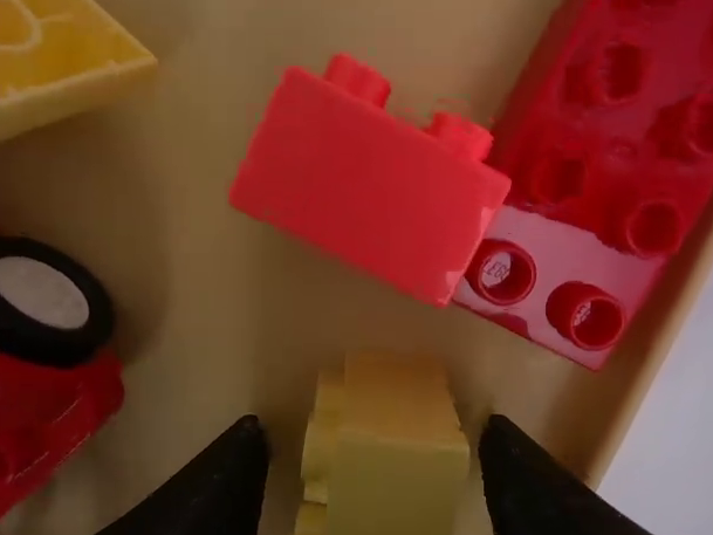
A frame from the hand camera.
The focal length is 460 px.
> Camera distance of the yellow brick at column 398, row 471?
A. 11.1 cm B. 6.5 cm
B. 6.5 cm
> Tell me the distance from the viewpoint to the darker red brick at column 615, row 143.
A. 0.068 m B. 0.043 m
A. 0.068 m
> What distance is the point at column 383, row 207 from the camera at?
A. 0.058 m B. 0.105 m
A. 0.058 m
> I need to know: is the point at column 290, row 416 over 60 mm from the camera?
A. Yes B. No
A. Yes
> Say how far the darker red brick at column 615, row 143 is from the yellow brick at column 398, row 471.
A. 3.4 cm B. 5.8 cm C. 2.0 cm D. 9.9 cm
B. 5.8 cm
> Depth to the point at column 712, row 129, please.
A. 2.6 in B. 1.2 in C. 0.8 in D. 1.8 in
A. 2.6 in
